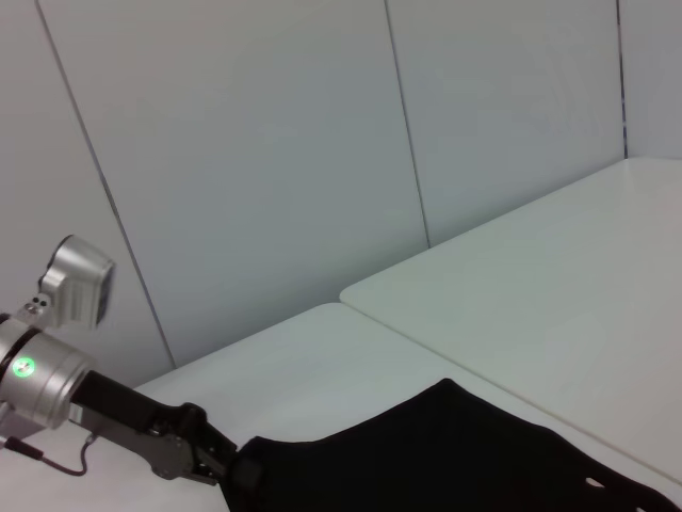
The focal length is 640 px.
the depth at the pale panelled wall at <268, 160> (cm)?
approx. 80.9 cm
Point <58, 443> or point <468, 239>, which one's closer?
point <58, 443>
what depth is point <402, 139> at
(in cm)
approx. 88.9 cm
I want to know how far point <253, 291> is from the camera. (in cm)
approx. 84.8 cm
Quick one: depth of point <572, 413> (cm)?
approx. 52.6 cm
